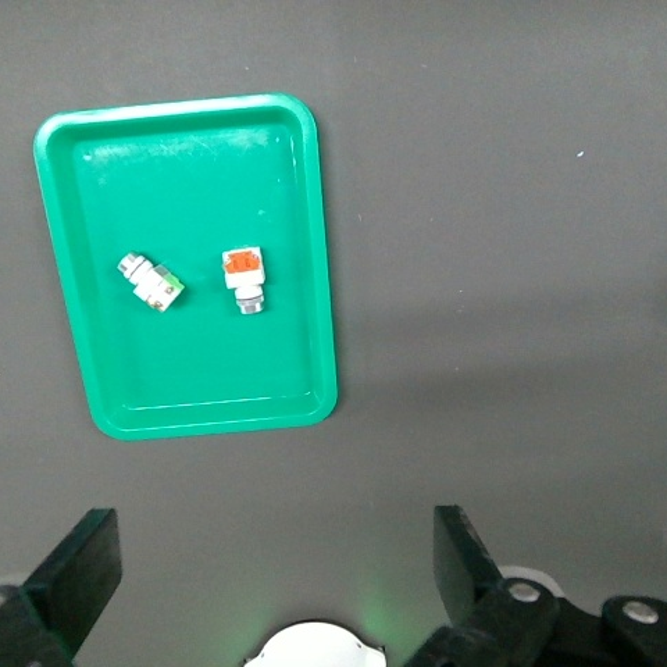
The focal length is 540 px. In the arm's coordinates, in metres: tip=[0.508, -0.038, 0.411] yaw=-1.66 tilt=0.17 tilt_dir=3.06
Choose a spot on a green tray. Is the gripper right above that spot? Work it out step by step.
Green tray: at (177, 184)
Going straight down, the gripper lands at: (302, 298)
Gap right in the picture ≈ -0.121 m
Gap up in the picture ≈ 0.119 m
Picture right, in the arm's axes = (cos(yaw), sin(yaw)) = (cos(-1.66), sin(-1.66)) = (-0.089, -0.996)
Picture up, in the arm's axes = (-sin(yaw), cos(yaw)) = (0.996, -0.089)
Move = gap right · picture right + gap up · picture up = -0.121 · (-0.089, -0.996) + 0.119 · (0.996, -0.089) = (0.129, 0.110) m
Target = tip + move = (0.508, -0.038) + (0.129, 0.110) = (0.637, 0.072) m
Length of the move = √(0.129² + 0.110²) = 0.170 m
Lined up (within 0.02 m)? 0.170 ≥ 0.02, so no
